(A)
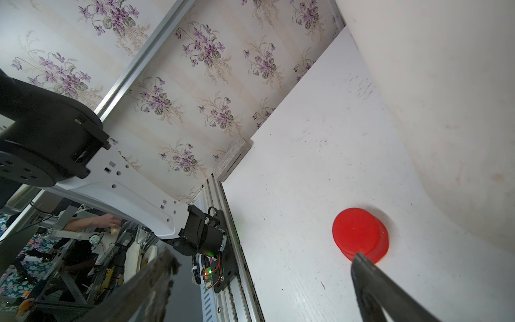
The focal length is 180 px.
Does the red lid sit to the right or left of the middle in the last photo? right
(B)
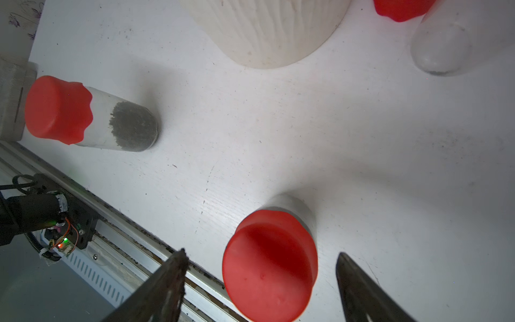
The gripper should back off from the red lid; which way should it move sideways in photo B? right
